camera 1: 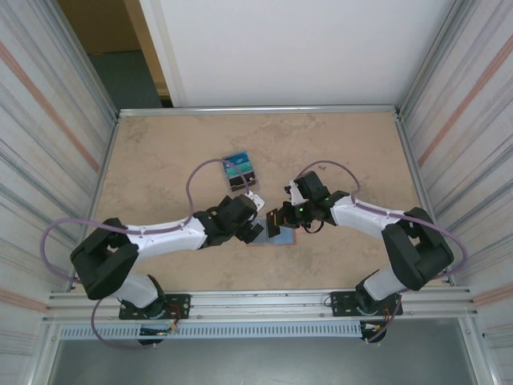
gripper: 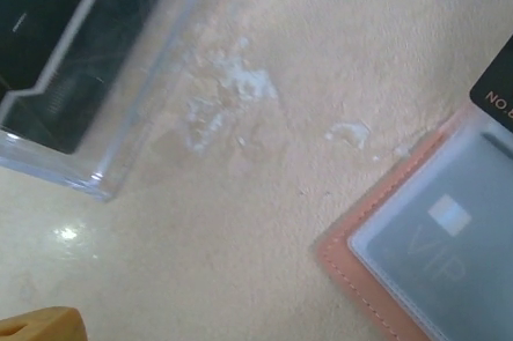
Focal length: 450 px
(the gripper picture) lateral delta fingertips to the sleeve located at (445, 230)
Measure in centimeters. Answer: 4.3 cm to the right.
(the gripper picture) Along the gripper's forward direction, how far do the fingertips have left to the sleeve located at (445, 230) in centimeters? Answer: Roughly 4.4 cm ahead of the tips.
